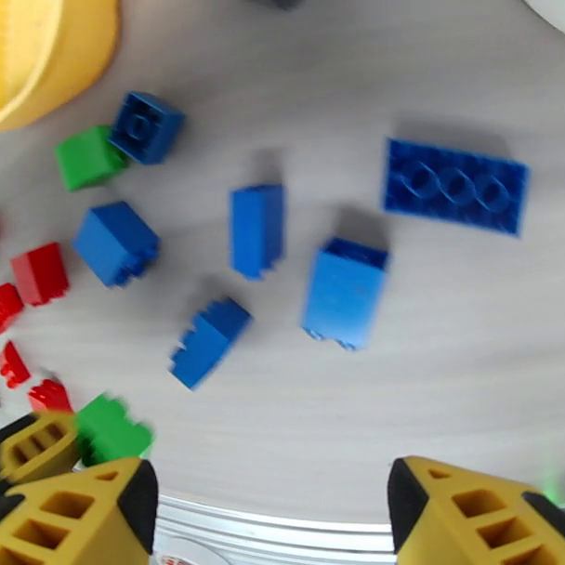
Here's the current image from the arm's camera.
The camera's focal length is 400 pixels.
(1) Would a gripper starting at the right edge of the image have more or less risk of hitting the blue brick @ (438,183) than one at the left edge? Return JSON.
Solution: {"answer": "more"}
(2) Which side should I shove the blue brick @ (438,183) from, left or right, so it slides out of the frame across the more distant side edge? Return JSON.
Solution: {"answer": "right"}
(3) Is the green lego @ (89,160) closest to the left or right edge of the photo? Return JSON.
Solution: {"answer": "left"}
